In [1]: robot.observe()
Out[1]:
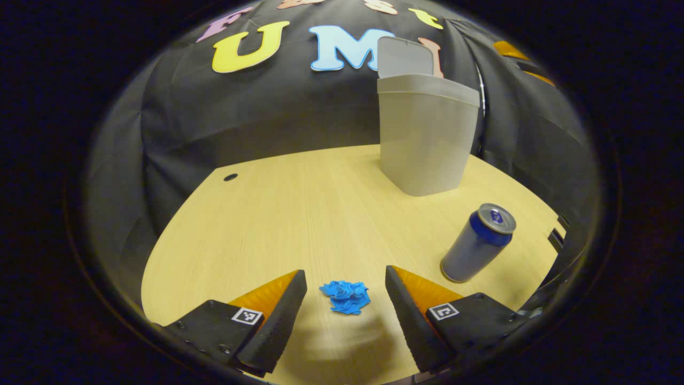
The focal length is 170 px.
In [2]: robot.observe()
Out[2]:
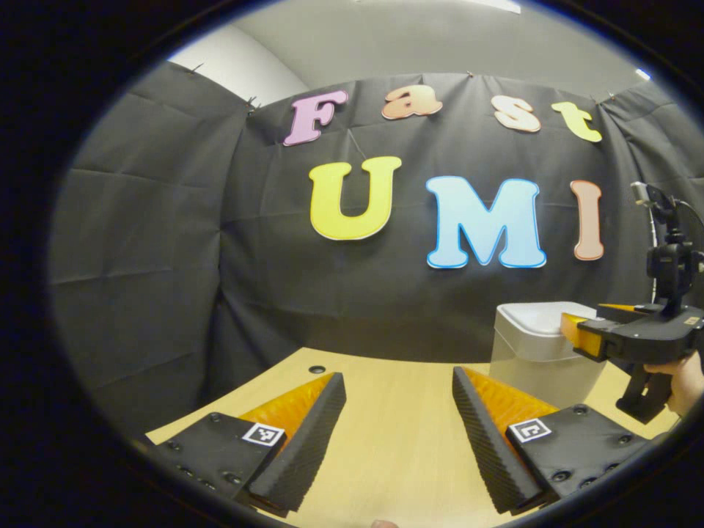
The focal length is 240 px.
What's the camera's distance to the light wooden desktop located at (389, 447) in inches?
13.0 in.

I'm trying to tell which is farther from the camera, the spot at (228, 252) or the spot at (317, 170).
The spot at (228, 252).

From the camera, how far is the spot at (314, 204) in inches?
33.6 in.

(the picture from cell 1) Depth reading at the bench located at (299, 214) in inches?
13.3 in.

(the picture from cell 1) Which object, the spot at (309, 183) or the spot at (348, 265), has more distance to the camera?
The spot at (309, 183).

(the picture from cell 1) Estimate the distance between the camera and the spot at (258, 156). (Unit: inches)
25.9 in.

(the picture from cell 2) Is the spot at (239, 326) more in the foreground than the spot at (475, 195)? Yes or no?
No.

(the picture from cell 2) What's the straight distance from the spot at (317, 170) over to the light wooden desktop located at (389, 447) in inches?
39.7 in.

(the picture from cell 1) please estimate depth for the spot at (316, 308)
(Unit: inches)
6.7 in.

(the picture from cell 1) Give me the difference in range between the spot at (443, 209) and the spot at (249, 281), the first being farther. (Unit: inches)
4.9 in.

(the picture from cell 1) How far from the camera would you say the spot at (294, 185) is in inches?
17.4 in.

